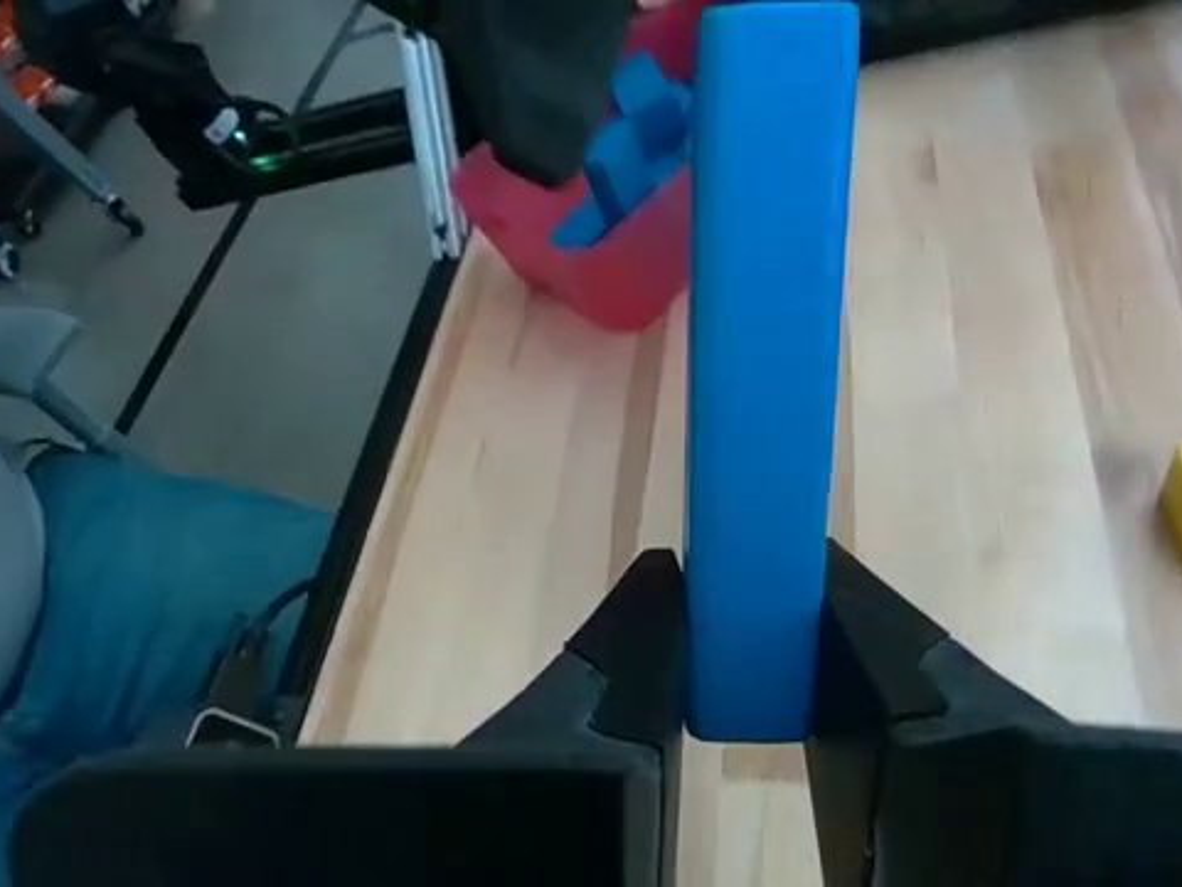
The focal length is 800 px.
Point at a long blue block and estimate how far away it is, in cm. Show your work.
Pixel: (779, 48)
Edge pixels: (689, 366), (834, 374)
Apparent size = √((834 − 689)² + (374 − 366)²) = 145 px
Physical size ≈ 1.5 cm
Distance from the camera = focal length × physical size ÷ apparent size = 800 × 1.5 ÷ 145 = 8.3 cm
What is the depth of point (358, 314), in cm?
181.9
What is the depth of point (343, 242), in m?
2.01
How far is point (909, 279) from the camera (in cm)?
37.3
